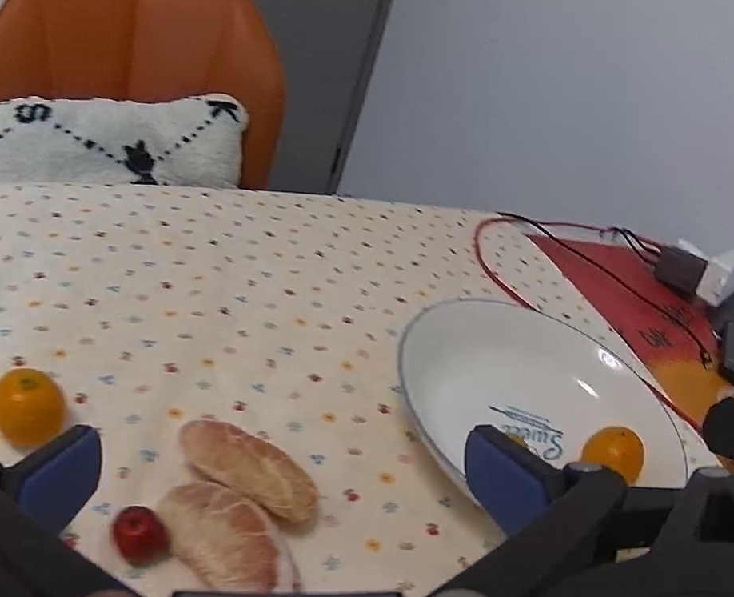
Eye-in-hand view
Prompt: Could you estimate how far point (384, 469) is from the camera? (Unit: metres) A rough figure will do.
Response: around 0.32 metres

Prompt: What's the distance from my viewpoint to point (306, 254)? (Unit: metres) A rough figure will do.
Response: around 0.49 metres

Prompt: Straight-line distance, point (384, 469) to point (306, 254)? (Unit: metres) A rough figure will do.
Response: around 0.22 metres

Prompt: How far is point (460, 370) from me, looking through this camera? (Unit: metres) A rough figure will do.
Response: around 0.40 metres

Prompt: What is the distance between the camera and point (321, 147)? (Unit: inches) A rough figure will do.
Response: around 83 inches

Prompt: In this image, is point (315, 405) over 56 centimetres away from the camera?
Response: nope

